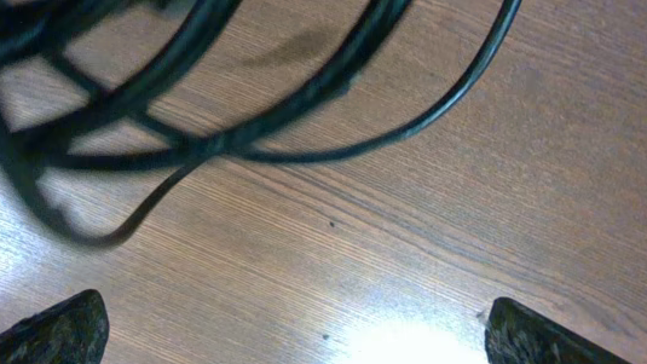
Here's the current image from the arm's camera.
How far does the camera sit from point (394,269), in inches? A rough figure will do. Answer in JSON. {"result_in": 13}
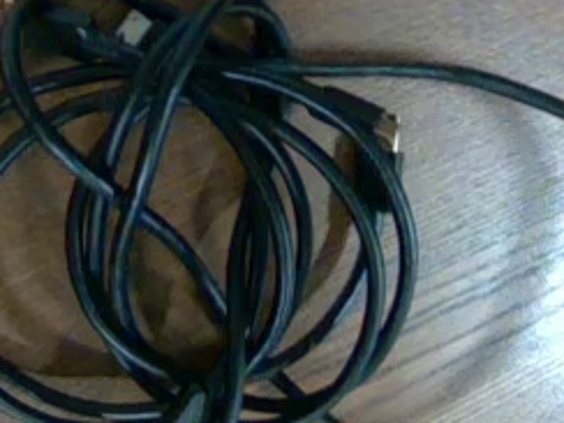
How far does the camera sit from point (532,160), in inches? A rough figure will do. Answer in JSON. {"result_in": 11}
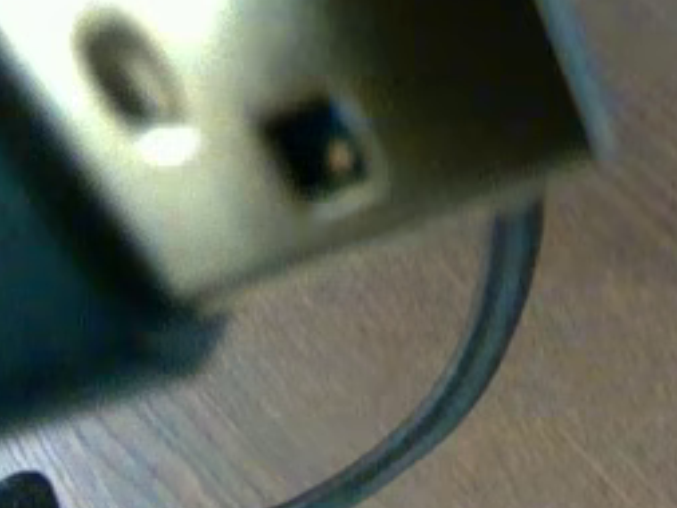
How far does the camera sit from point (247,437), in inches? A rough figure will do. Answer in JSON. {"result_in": 11}
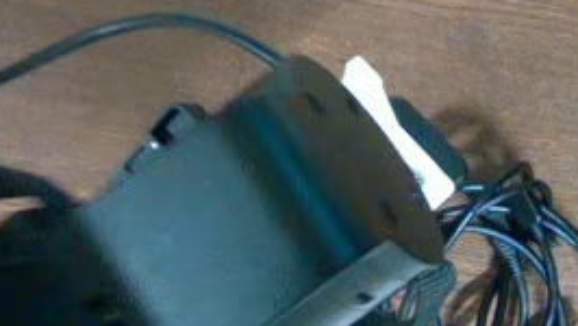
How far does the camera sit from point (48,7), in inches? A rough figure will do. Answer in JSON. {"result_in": 17}
